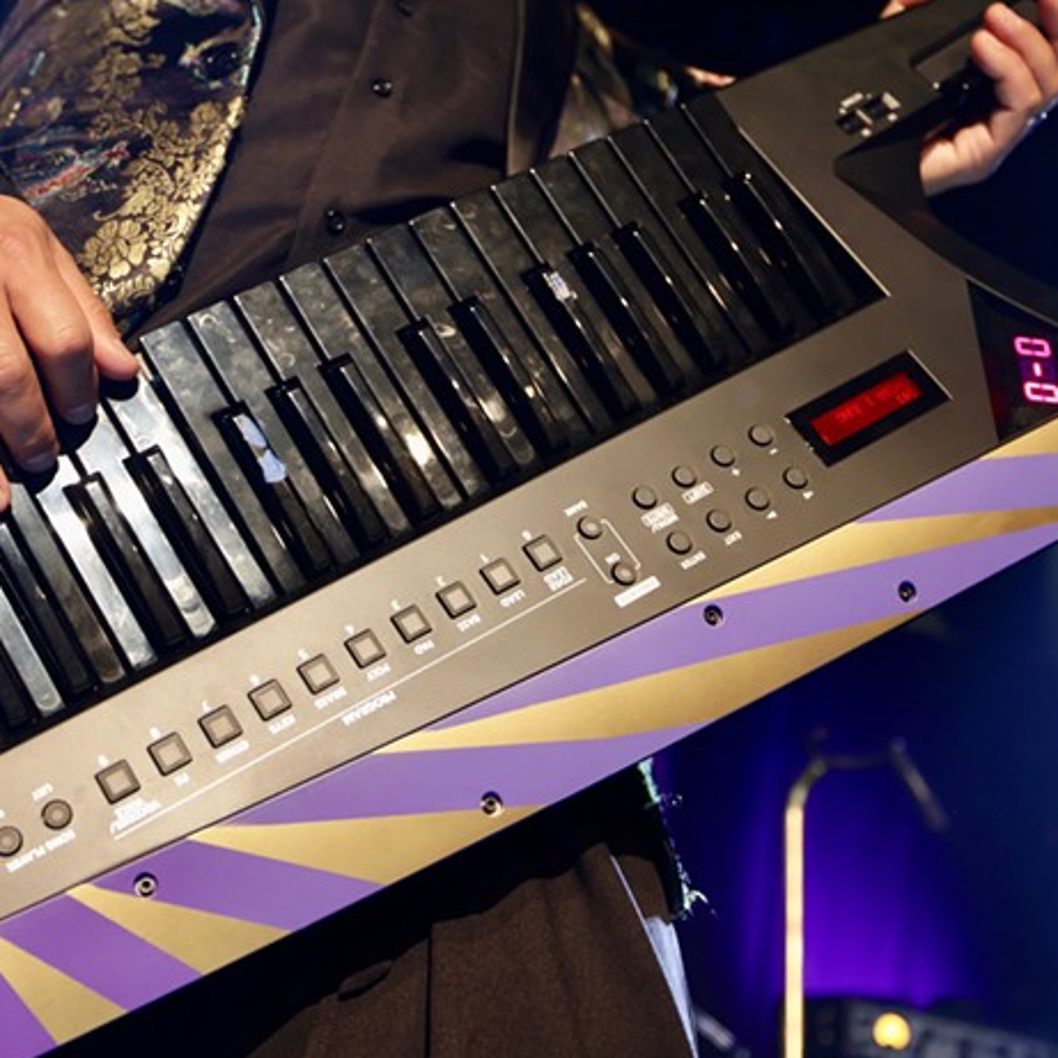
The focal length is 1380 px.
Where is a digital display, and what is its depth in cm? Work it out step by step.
Location: (868, 407)
Edges: (804, 437), (932, 377)
Apparent span = √((932 - 804)² + (437 - 377)²) = 141 px
Real span ≈ 5.9 cm
Distance from the camera = focal length × real span / apparent span = 1380 × 5.9 / 141 = 57.7 cm
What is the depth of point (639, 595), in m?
0.52
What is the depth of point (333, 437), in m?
0.54
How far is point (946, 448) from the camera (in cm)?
56.9
